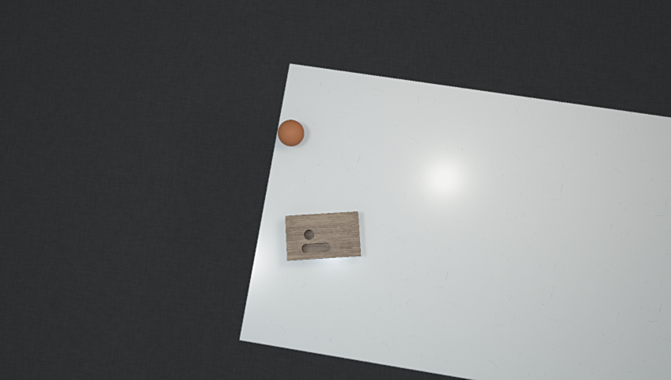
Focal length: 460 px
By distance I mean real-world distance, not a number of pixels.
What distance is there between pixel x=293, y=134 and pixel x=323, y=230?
245 mm
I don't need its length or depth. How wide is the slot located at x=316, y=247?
22 mm
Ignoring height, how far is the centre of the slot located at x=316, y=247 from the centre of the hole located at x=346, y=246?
72 mm
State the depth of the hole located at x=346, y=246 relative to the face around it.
5 mm
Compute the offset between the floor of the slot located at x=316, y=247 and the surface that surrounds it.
30 mm
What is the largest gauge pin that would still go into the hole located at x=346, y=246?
31 mm
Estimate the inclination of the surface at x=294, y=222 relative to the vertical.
90°
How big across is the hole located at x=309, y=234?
25 mm
